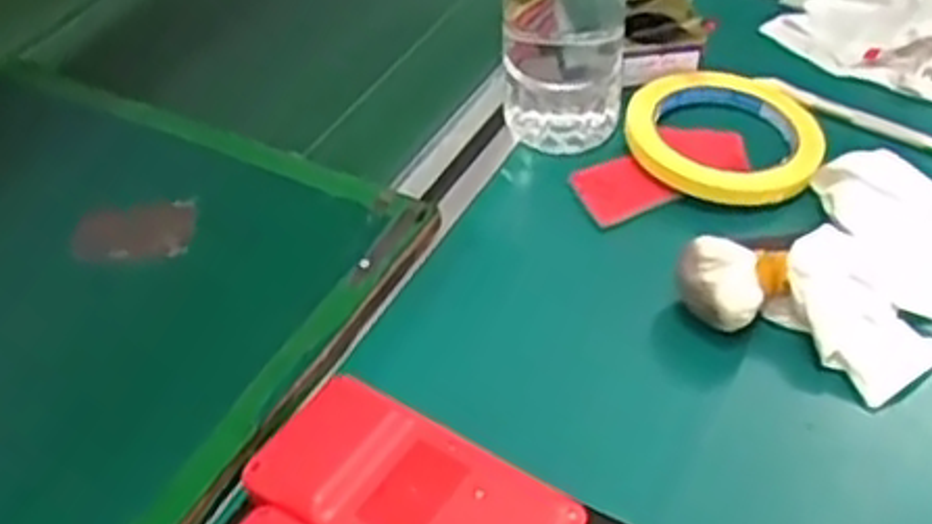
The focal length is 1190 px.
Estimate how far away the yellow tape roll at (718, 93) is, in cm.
62.0
